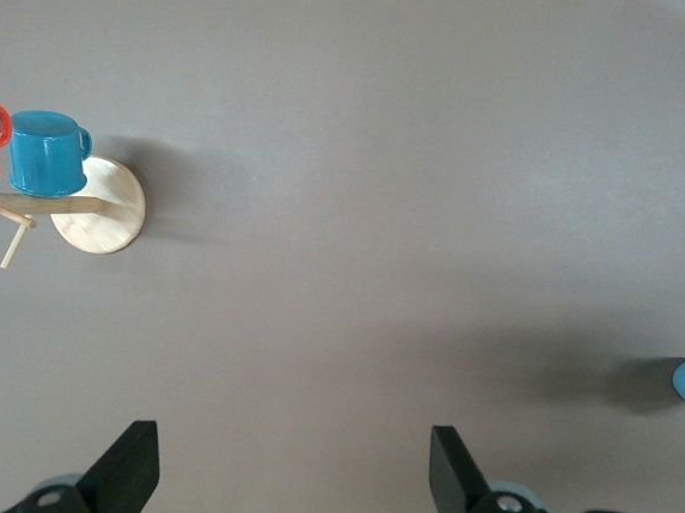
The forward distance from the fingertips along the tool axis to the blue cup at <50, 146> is 0.317 meters.
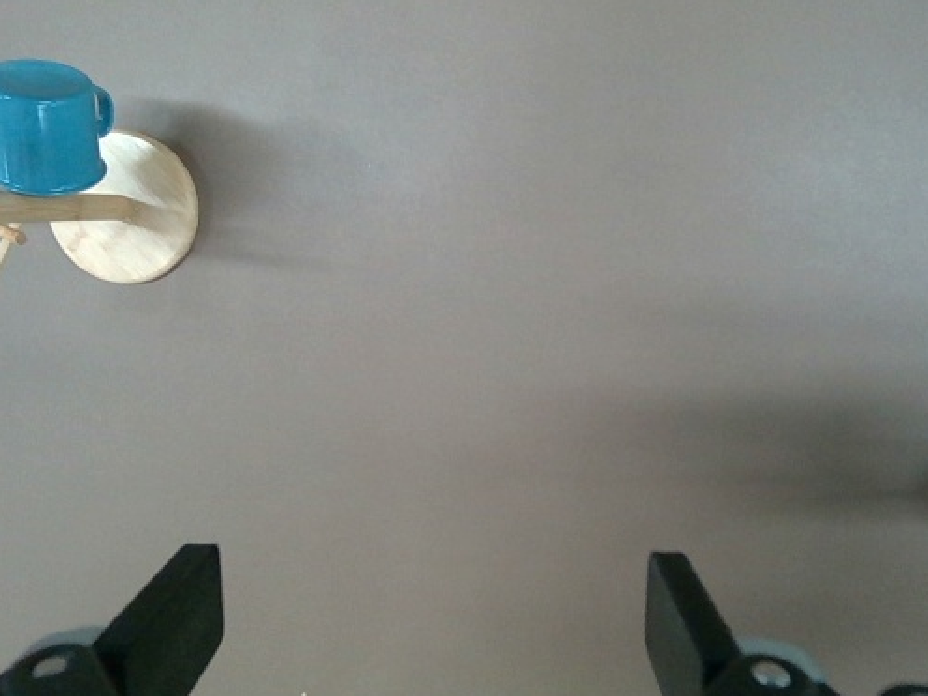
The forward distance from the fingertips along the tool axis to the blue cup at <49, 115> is 0.316 meters.
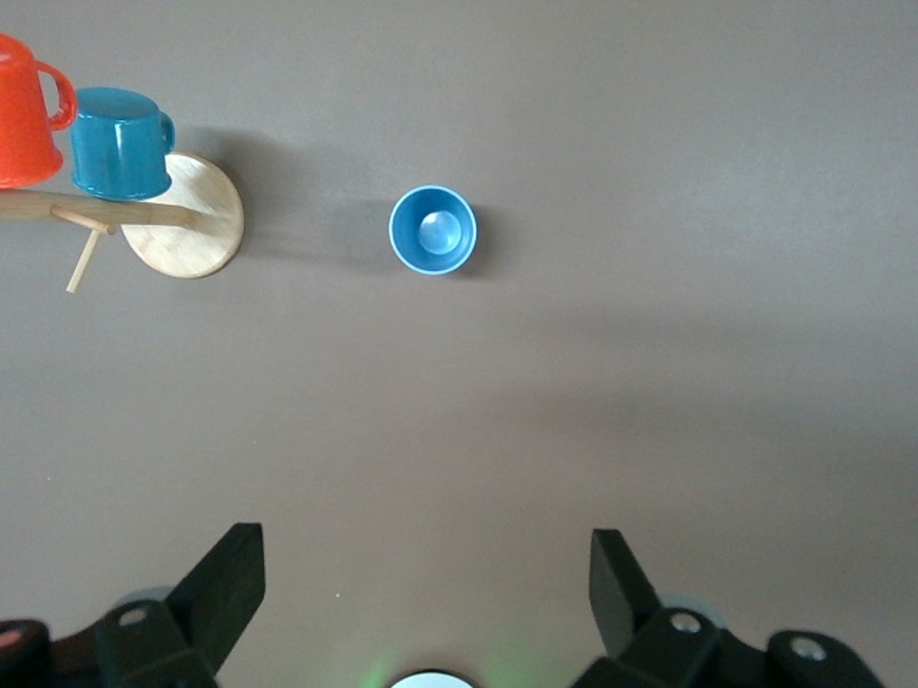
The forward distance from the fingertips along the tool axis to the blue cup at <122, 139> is 0.290 meters.
